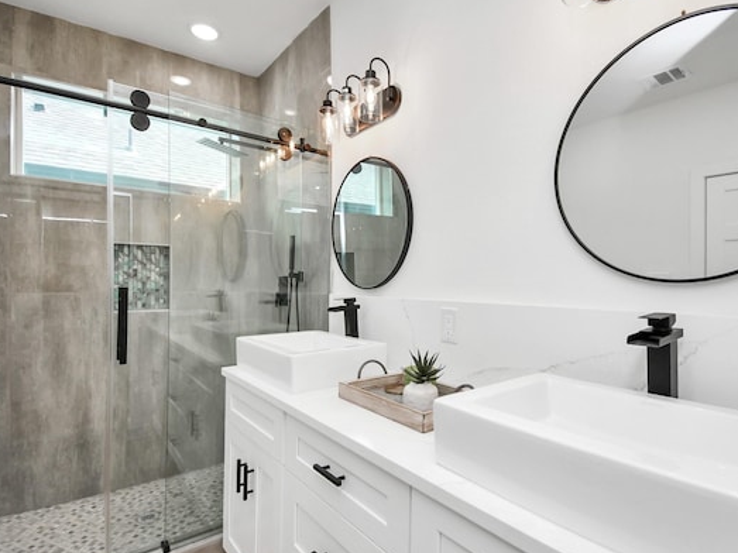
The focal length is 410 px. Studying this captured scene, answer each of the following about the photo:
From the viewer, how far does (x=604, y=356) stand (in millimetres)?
1000

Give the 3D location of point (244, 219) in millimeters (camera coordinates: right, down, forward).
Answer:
(-602, -278, 2061)

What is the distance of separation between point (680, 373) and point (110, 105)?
89.0 inches

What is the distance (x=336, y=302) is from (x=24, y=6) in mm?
2258

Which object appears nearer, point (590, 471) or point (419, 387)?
point (590, 471)

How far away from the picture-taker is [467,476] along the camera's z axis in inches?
29.9

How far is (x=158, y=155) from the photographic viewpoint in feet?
6.34

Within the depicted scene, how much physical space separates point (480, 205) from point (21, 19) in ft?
8.62

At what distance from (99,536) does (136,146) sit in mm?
1850

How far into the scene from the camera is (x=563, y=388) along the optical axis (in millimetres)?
984

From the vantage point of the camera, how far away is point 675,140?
3.01ft

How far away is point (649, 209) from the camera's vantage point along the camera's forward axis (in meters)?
0.96

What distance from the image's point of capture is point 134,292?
2.23 meters

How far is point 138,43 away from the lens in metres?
2.57

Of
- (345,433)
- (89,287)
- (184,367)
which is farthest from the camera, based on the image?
(89,287)

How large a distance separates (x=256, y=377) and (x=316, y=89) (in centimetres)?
156

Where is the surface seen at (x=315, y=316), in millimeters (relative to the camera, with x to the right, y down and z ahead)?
(-277, 212, 2187)

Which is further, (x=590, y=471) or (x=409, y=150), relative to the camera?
(x=409, y=150)

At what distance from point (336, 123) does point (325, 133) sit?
142 millimetres

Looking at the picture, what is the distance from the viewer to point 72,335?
2.37 m

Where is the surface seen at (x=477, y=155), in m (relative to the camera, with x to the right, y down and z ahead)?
(0.36, -0.40, 1.37)

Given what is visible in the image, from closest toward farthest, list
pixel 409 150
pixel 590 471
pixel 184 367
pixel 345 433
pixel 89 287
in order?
pixel 590 471
pixel 345 433
pixel 409 150
pixel 184 367
pixel 89 287
